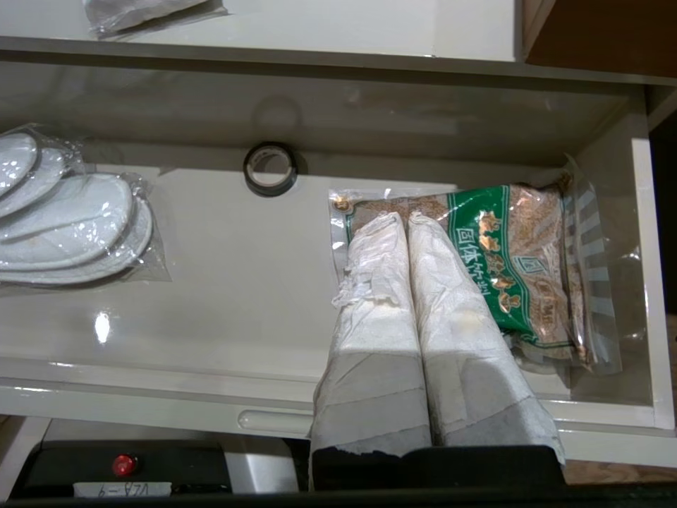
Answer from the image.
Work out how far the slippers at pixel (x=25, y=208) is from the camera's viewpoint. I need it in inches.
about 19.9 in
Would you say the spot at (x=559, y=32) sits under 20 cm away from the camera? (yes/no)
no
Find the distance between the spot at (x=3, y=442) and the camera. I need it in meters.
about 0.635 m
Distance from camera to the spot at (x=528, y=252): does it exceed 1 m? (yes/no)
no
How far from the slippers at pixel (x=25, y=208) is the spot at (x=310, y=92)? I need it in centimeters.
about 34.1 cm
